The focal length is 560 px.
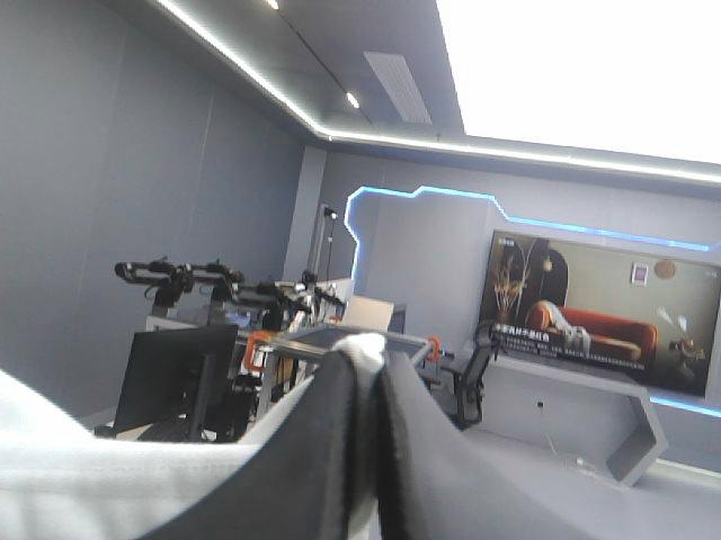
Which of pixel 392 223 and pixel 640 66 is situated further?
pixel 392 223

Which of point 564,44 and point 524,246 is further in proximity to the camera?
point 524,246

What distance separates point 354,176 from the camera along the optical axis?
646.6cm

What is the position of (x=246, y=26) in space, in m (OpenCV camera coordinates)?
(-0.737, -1.422, 3.655)

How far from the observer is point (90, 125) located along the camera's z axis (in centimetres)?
323.4

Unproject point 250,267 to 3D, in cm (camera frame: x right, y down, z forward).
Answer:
(-107.2, 23.1, 550.1)

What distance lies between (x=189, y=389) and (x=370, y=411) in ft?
7.96

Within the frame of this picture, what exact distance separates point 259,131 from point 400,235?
191.2 cm

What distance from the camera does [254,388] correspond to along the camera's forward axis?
283.0cm

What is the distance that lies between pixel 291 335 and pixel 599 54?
2372 mm

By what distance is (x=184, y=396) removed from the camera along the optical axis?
2336 mm

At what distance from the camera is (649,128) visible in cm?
439.5

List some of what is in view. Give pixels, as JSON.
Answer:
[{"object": "T-shirt", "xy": [68, 461]}]

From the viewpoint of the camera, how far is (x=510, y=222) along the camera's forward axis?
5.87 metres

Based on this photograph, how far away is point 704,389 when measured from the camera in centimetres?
502.9

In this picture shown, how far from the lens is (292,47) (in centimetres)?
390.7

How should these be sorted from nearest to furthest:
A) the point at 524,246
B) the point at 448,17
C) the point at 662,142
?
the point at 448,17, the point at 662,142, the point at 524,246

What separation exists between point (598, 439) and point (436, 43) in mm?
3793
